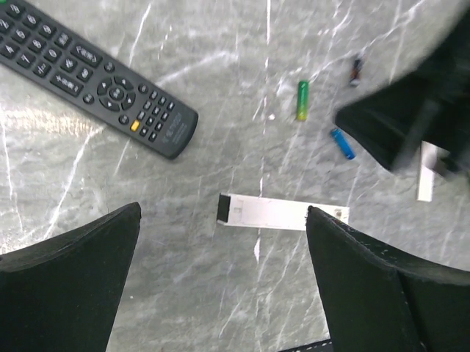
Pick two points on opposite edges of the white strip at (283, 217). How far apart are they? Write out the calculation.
Real size ~ 2.8 cm
Edge pixels: (282, 229), (285, 200)
Size in pixels = sqrt((285 - 282)**2 + (229 - 200)**2) = 29 px
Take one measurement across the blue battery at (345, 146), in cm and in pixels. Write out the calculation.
Real size ~ 4.3 cm
Edge pixels: (333, 129), (353, 158)
Size in pixels = sqrt((353 - 333)**2 + (158 - 129)**2) = 35 px
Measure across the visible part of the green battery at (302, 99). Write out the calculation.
Real size ~ 4.4 cm
Edge pixels: (302, 120), (303, 81)
Size in pixels = sqrt((303 - 302)**2 + (120 - 81)**2) = 39 px
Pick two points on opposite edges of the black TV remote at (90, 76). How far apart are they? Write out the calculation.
Real size ~ 4.5 cm
Edge pixels: (73, 103), (105, 53)
Size in pixels = sqrt((105 - 73)**2 + (103 - 53)**2) = 59 px
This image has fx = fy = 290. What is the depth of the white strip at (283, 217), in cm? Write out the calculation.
Distance from the camera = focal length * real size / size in pixels = 290 * 2.8 / 29 = 28.0 cm
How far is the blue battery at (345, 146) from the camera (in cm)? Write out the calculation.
Distance from the camera = focal length * real size / size in pixels = 290 * 4.3 / 35 = 35.6 cm
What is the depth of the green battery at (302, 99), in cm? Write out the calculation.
Distance from the camera = focal length * real size / size in pixels = 290 * 4.4 / 39 = 32.7 cm
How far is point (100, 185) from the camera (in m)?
0.236
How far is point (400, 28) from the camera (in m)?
0.387
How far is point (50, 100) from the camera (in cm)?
22.0
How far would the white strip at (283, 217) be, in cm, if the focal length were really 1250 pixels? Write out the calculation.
Distance from the camera = focal length * real size / size in pixels = 1250 * 2.8 / 29 = 120.7 cm
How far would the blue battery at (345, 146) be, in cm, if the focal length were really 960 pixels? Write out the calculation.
Distance from the camera = focal length * real size / size in pixels = 960 * 4.3 / 35 = 117.9 cm
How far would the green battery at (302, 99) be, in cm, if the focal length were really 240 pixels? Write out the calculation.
Distance from the camera = focal length * real size / size in pixels = 240 * 4.4 / 39 = 27.1 cm
